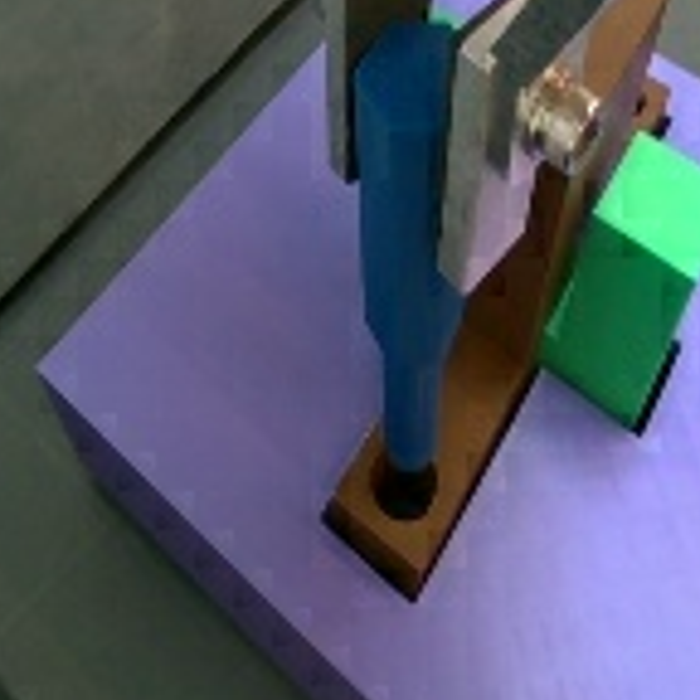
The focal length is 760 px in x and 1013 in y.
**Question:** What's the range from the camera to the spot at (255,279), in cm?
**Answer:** Approximately 26.3 cm.

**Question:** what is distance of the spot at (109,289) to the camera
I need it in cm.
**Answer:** The spot at (109,289) sits about 26.1 cm away.

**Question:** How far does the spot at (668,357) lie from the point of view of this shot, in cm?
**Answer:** It's about 24.9 cm away.

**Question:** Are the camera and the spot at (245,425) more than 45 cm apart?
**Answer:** no

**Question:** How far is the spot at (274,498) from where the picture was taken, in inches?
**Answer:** Its depth is about 9.0 in.

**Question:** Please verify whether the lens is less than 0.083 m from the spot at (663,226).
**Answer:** no

